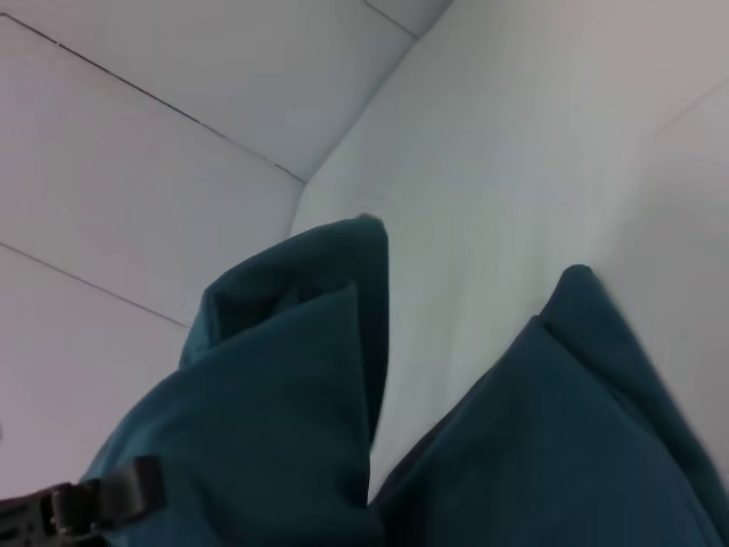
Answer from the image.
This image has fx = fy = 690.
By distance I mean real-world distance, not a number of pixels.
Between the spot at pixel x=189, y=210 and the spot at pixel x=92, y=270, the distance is 20.3 cm.
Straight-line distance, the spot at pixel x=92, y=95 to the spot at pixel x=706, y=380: 111.0 cm.
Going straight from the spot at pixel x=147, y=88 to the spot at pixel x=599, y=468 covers 108.4 cm.
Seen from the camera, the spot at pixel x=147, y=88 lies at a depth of 120.0 cm.
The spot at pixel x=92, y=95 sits 116.1 cm from the camera.
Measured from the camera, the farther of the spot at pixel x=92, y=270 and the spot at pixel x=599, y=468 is the spot at pixel x=92, y=270.
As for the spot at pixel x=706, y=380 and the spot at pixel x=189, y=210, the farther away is the spot at pixel x=189, y=210.
